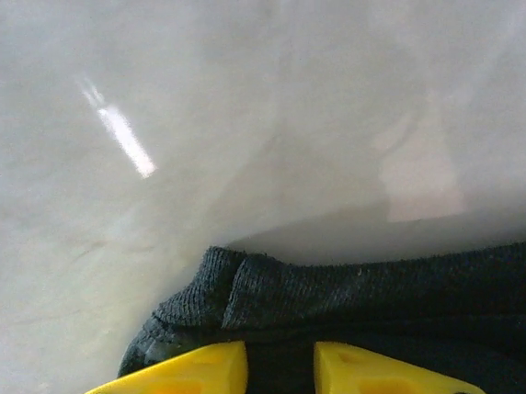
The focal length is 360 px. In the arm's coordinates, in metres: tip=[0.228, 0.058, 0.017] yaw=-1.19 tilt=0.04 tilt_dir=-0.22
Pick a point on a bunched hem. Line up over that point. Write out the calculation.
Bunched hem: at (373, 286)
Spot straight below the gripper: (279, 358)
Offset right in the picture ≈ 0.020 m
Offset up in the picture ≈ 0.024 m
Picture right, in the arm's axes = (cos(yaw), sin(yaw)) = (cos(-1.19), sin(-1.19)) = (0.372, -0.928)
Picture up, in the arm's axes = (-sin(yaw), cos(yaw)) = (0.928, 0.372)
Move = offset right · picture right + offset up · picture up = 0.020 · (0.372, -0.928) + 0.024 · (0.928, 0.372) = (0.030, -0.010) m
Goal = tip + move = (0.228, 0.058) + (0.030, -0.010) = (0.258, 0.048) m
Distance to move = √(0.030² + (-0.010)²) = 0.032 m
Already lined up (within 0.02 m)? 0.032 ≥ 0.02, so no
